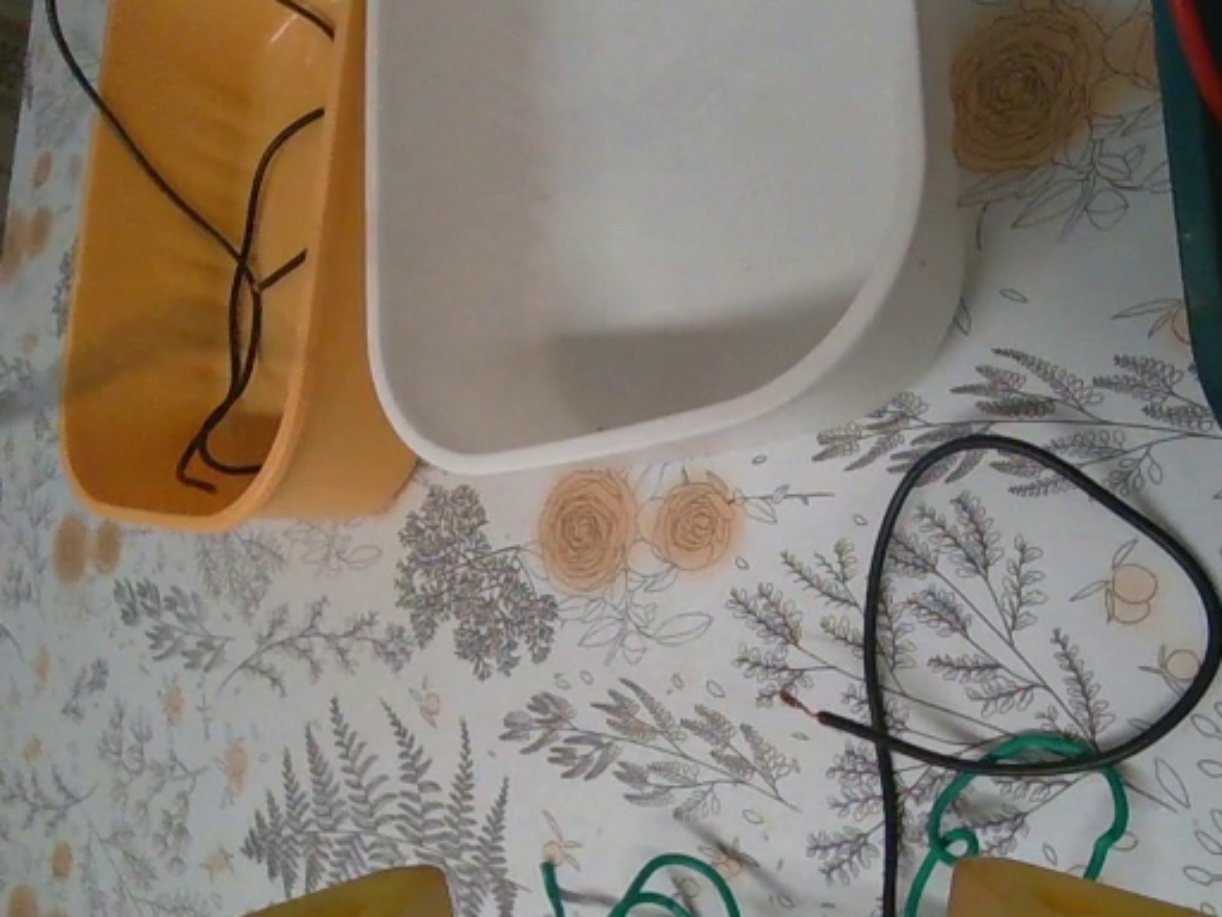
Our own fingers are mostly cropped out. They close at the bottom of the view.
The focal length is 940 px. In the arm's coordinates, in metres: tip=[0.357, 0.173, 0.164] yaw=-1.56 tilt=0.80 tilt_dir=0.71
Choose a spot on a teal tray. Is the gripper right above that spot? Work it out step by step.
Teal tray: at (1220, 273)
Going straight down, the gripper lands at: (1049, 778)
Gap right in the picture ~ 0.048 m
Gap up in the picture ~ 0.084 m
Picture right, in the arm's axes = (cos(yaw), sin(yaw)) = (cos(-1.56), sin(-1.56)) = (0.011, -1.000)
Picture up, in the arm's axes = (-sin(yaw), cos(yaw)) = (1.000, 0.011)
Move = gap right * picture right + gap up * picture up = 0.048 * (0.011, -1.000) + 0.084 * (1.000, 0.011) = (0.085, -0.047) m
Target = tip + move = (0.357, 0.173) + (0.085, -0.047) = (0.442, 0.126) m
Distance to move = sqrt(0.085**2 + (-0.047)**2) = 0.097 m
Lined up (within 0.02 m)? 0.097 >= 0.02, so no
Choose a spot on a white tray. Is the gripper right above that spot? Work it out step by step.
White tray: at (664, 213)
Going straight down, the gripper lands at: (1049, 778)
Gap right in the picture ~ -0.100 m
Gap up in the picture ~ 0.167 m
Picture right, in the arm's axes = (cos(yaw), sin(yaw)) = (cos(-1.56), sin(-1.56)) = (0.011, -1.000)
Picture up, in the arm's axes = (-sin(yaw), cos(yaw)) = (1.000, 0.011)
Move = gap right * picture right + gap up * picture up = -0.100 * (0.011, -1.000) + 0.167 * (1.000, 0.011) = (0.166, 0.102) m
Target = tip + move = (0.357, 0.173) + (0.166, 0.102) = (0.523, 0.275) m
Distance to move = sqrt(0.166**2 + 0.102**2) = 0.195 m
Lined up (within 0.02 m)? 0.195 >= 0.02, so no
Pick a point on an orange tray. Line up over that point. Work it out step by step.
Orange tray: at (208, 70)
Going straight down, the gripper lands at: (1049, 778)
Gap right in the picture ~ -0.313 m
Gap up in the picture ~ 0.287 m
Picture right, in the arm's axes = (cos(yaw), sin(yaw)) = (cos(-1.56), sin(-1.56)) = (0.011, -1.000)
Picture up, in the arm's axes = (-sin(yaw), cos(yaw)) = (1.000, 0.011)
Move = gap right * picture right + gap up * picture up = -0.313 * (0.011, -1.000) + 0.287 * (1.000, 0.011) = (0.284, 0.316) m
Target = tip + move = (0.357, 0.173) + (0.284, 0.316) = (0.641, 0.489) m
Distance to move = sqrt(0.284**2 + 0.316**2) = 0.425 m
Lined up before the move (within 0.02 m)? 0.425 >= 0.02, so no
